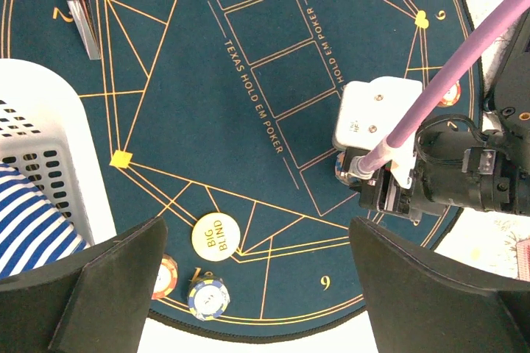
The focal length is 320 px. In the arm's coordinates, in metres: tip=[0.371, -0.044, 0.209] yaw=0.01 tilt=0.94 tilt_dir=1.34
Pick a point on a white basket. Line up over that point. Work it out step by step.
White basket: at (18, 117)
Where the gripper would land: (204, 202)
Error right in the picture ≈ -0.147 m
Error up in the picture ≈ 0.067 m
Picture right, in the arm's axes = (cos(yaw), sin(yaw)) = (cos(0.01), sin(0.01)) = (1.000, 0.010)
Picture up, in the arm's axes = (-sin(yaw), cos(yaw)) = (-0.010, 1.000)
Move = error right × picture right + error up × picture up = -0.147 × (1.000, 0.010) + 0.067 × (-0.010, 1.000) = (-0.148, 0.066) m
Target = tip + move = (0.371, -0.044) + (-0.148, 0.066) = (0.223, 0.022) m
Length of the move = √((-0.148)² + 0.066²) = 0.162 m
Already lined up (within 0.02 m)? 0.162 ≥ 0.02, so no
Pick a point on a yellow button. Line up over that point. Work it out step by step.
Yellow button: at (215, 239)
Where the gripper would land: (204, 202)
Error right in the picture ≈ 0.012 m
Error up in the picture ≈ -0.039 m
Picture right, in the arm's axes = (cos(yaw), sin(yaw)) = (cos(0.01), sin(0.01)) = (1.000, 0.010)
Picture up, in the arm's axes = (-sin(yaw), cos(yaw)) = (-0.010, 1.000)
Move = error right × picture right + error up × picture up = 0.012 × (1.000, 0.010) + (-0.039) × (-0.010, 1.000) = (0.012, -0.039) m
Target = tip + move = (0.371, -0.044) + (0.012, -0.039) = (0.383, -0.083) m
Length of the move = √(0.012² + (-0.039)²) = 0.041 m
Already lined up (within 0.02 m)? 0.041 ≥ 0.02, so no
